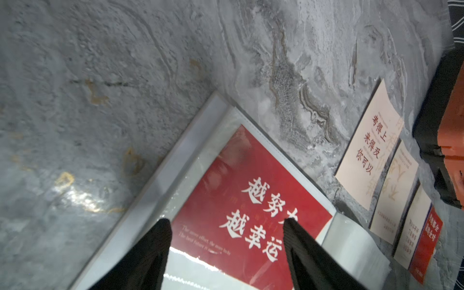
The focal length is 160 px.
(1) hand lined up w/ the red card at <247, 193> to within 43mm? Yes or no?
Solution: yes
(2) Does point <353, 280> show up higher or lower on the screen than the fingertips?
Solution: lower
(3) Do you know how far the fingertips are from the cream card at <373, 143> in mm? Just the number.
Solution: 244
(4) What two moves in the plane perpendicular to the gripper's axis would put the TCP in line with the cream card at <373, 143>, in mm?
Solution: right 202, then down 21
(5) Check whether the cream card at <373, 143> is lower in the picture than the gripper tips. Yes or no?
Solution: no
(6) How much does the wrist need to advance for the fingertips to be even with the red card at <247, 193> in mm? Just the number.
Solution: 36
